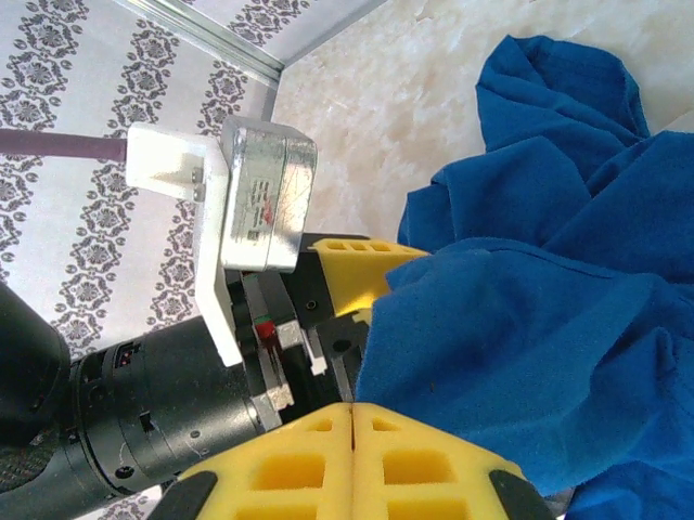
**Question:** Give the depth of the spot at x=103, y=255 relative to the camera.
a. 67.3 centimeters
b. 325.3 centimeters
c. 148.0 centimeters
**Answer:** a

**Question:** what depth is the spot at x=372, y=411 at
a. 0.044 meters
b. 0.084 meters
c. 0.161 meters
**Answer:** b

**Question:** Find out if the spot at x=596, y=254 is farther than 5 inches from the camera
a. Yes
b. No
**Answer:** a

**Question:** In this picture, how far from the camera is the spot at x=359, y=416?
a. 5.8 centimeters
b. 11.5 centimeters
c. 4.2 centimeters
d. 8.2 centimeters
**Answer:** d

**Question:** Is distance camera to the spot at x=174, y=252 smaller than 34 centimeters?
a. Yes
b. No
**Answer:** b

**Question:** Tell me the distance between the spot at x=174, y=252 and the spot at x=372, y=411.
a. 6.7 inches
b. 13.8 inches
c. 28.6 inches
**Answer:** c

